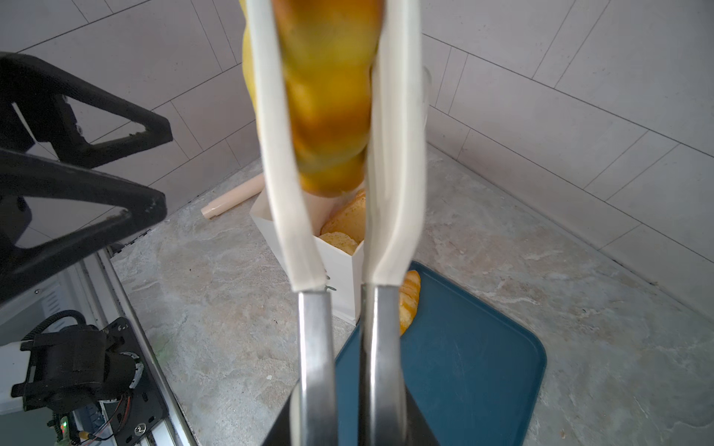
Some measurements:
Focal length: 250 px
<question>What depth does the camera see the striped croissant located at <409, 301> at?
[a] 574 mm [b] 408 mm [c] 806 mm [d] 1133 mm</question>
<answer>[b] 408 mm</answer>
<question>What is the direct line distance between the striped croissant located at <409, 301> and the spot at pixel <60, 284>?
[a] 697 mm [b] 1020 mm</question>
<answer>[a] 697 mm</answer>
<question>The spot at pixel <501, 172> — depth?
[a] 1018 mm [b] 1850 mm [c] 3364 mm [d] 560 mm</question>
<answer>[d] 560 mm</answer>
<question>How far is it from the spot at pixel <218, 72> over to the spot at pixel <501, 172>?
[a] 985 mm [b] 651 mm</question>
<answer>[b] 651 mm</answer>
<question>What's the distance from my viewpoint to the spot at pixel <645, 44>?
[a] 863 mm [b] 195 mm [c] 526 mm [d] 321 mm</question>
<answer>[d] 321 mm</answer>
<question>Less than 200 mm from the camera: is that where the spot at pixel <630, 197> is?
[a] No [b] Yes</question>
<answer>[a] No</answer>
